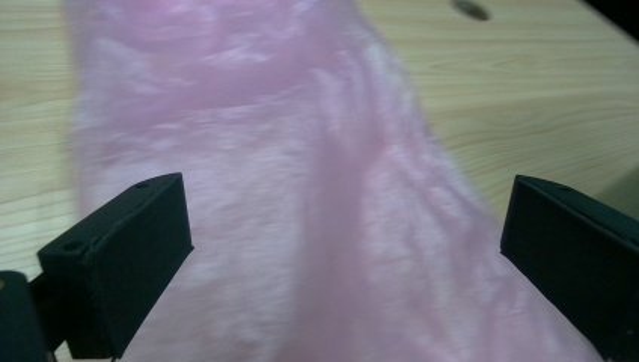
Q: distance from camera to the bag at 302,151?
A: 197 millimetres.
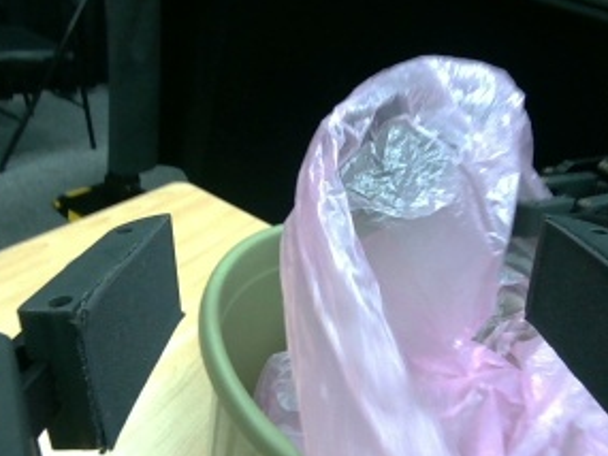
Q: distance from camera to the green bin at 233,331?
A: 287 millimetres.
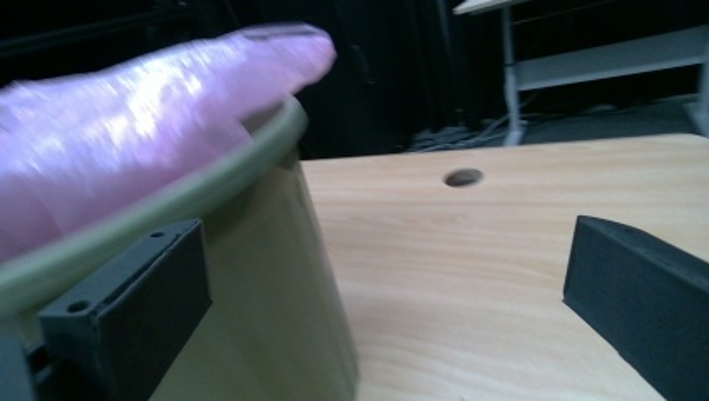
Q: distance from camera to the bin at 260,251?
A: 164 millimetres.
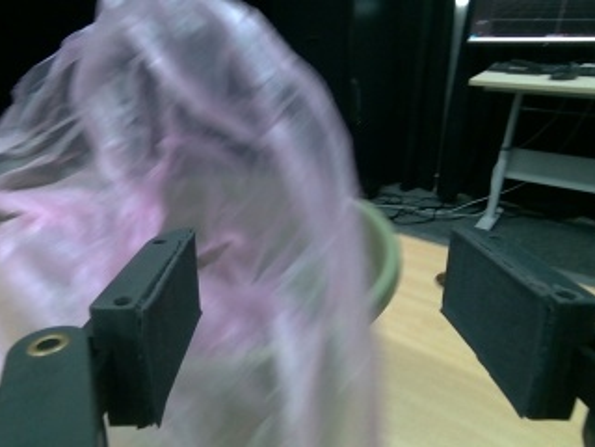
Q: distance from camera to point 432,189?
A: 2337 millimetres.
